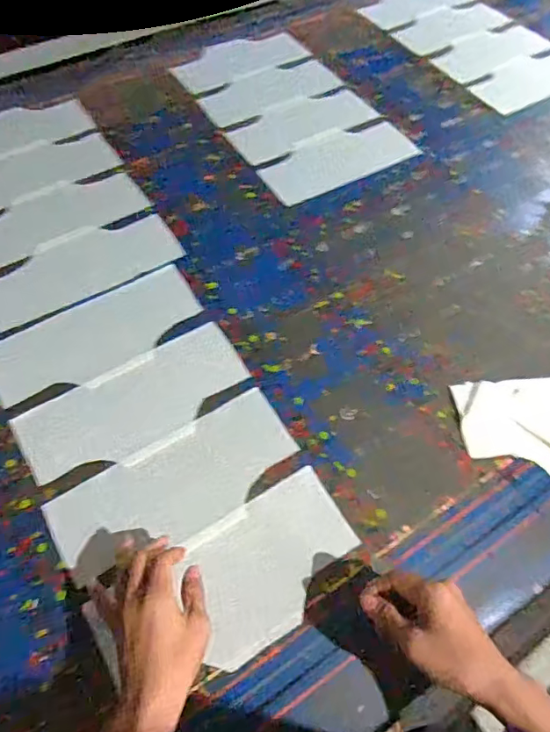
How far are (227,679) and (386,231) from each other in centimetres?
65.2

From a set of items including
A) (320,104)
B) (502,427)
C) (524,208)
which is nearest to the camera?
(502,427)

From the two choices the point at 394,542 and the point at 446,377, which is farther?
the point at 446,377

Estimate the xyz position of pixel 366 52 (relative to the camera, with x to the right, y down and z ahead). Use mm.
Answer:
(187, -641, 1016)

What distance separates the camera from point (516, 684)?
0.397 m

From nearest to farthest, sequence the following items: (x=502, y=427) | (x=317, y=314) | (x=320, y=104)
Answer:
(x=502, y=427), (x=317, y=314), (x=320, y=104)

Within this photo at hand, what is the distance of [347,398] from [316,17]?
3.111 feet

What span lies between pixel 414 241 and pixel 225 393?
1.305 ft

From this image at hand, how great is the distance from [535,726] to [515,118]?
3.228ft

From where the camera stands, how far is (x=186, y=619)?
1.427 ft

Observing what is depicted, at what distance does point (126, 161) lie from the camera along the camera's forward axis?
87.8cm

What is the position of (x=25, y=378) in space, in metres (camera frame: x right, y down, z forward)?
(-0.325, 0.017, 0.647)

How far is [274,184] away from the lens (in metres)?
0.843

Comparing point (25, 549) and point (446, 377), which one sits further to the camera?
point (446, 377)

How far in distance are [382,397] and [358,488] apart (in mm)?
126

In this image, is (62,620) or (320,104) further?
(320,104)

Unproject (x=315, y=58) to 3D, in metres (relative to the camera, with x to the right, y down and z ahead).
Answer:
(0.084, -0.633, 1.024)

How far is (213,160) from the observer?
87.7 cm

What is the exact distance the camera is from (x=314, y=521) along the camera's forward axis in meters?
0.569

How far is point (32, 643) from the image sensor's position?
501 millimetres

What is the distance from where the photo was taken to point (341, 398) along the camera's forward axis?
2.123 ft

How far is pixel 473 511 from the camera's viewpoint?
1.893ft

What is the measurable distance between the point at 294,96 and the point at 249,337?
559 mm
